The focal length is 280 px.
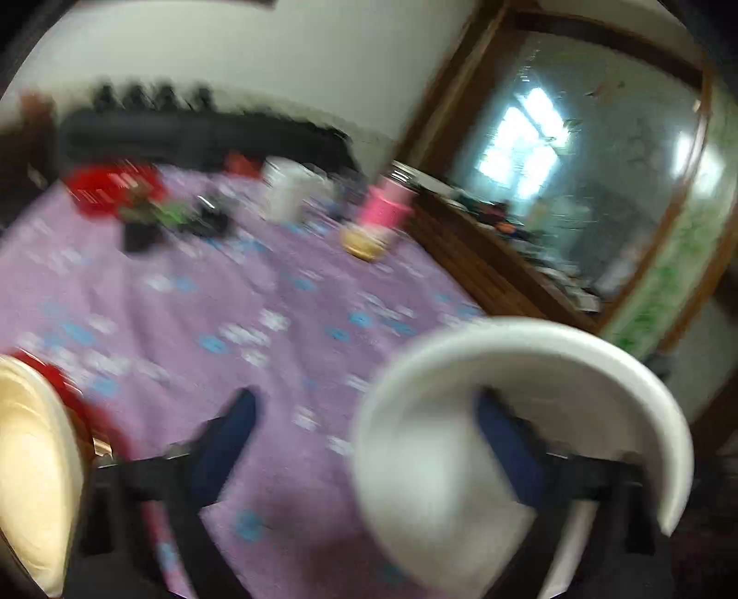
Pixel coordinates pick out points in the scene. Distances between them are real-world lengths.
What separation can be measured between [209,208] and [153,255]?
0.352 feet

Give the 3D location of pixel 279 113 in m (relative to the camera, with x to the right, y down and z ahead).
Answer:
(-0.504, -1.126, 1.280)

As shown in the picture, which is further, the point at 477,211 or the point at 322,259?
the point at 477,211

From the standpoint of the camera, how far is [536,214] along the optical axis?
1.07 m

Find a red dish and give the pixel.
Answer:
(111, 189)

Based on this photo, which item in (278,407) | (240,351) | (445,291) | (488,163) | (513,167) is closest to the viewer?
(278,407)

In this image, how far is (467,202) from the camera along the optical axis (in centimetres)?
124.3

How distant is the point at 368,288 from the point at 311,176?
244 millimetres

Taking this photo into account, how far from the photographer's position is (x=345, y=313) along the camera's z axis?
1.236 feet

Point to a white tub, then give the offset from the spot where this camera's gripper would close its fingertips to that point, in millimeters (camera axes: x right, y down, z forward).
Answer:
(286,194), offset (-143, -241, 329)

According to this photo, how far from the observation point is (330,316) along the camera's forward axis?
0.36 metres

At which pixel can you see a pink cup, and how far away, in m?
(385, 212), 0.548 m

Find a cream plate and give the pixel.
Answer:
(32, 484)

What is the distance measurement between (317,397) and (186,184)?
0.52 metres

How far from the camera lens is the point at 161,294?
25.6cm

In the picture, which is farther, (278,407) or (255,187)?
(255,187)

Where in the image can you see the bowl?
(438, 453)

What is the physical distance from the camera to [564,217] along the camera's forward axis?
95.7cm

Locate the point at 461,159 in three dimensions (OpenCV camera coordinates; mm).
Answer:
(562, -904, 1458)

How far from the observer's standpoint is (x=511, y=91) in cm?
105.4

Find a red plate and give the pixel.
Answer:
(69, 383)

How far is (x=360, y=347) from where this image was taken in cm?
33.7

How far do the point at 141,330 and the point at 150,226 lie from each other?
0.502 ft
